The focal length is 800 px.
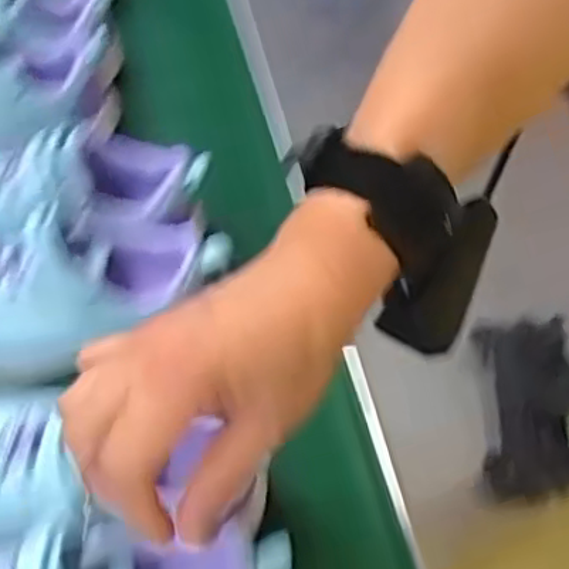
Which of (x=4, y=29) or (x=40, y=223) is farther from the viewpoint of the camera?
(x=4, y=29)

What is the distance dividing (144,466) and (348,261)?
0.336ft

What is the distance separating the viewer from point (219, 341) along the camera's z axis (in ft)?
0.909

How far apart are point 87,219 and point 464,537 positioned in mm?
399

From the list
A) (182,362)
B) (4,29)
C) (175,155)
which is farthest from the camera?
(4,29)

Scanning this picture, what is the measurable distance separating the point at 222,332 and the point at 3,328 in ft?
0.776

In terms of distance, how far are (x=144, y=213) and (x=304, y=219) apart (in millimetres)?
214

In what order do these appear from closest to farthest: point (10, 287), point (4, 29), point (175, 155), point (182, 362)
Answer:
point (182, 362), point (10, 287), point (175, 155), point (4, 29)

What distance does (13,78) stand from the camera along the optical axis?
1.885 feet

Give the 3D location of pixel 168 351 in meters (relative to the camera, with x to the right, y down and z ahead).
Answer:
(-0.040, 0.023, 0.278)

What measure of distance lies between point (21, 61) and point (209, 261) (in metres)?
0.245

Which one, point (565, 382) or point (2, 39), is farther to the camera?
point (2, 39)

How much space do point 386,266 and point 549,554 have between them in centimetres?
41.8

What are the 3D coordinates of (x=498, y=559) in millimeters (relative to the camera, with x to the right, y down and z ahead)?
(169, 217, 635)

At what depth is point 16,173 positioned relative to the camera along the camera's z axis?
0.511 m

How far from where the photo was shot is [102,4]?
0.637 metres

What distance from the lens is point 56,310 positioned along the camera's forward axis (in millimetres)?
460

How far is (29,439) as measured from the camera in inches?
15.61

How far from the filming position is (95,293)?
17.99 inches

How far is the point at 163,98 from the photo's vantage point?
71.2cm

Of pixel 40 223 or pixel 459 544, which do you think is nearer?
pixel 40 223

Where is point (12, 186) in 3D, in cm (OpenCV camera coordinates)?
(-17.2, -6.2, 50.9)

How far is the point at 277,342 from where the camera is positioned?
283 millimetres
